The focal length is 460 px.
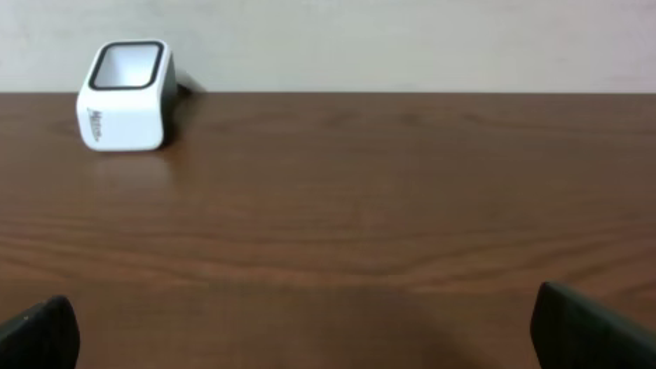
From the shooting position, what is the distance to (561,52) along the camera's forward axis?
1.857 feet

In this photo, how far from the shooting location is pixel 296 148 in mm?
477

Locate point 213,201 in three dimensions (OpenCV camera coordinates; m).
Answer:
(-0.102, 0.015, 0.398)

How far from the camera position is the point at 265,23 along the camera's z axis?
547 mm

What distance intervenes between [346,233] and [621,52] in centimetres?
44.1

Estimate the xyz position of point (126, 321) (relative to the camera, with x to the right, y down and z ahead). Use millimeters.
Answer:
(-132, 90, 290)

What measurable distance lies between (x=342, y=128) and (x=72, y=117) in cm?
33.4

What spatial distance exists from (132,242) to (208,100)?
0.271 meters

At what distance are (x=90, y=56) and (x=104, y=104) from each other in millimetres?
187

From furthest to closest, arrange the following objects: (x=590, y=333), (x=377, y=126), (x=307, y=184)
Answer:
1. (x=377, y=126)
2. (x=307, y=184)
3. (x=590, y=333)

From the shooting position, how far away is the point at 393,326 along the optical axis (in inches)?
11.52

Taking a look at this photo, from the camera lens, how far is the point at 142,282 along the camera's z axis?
1.045 feet

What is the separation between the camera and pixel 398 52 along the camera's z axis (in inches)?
22.35

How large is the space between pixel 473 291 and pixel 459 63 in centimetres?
34.5

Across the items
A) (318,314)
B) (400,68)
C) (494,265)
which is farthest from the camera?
(400,68)

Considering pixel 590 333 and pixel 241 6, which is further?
pixel 241 6

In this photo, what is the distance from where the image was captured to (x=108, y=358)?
0.878 ft

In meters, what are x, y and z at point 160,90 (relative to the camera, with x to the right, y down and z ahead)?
(-0.171, -0.096, 0.449)

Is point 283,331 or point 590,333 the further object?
point 283,331

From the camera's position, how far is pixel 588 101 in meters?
0.574

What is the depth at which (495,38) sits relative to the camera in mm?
557

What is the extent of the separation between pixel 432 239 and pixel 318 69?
0.305 m

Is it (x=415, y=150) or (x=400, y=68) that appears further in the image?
(x=400, y=68)
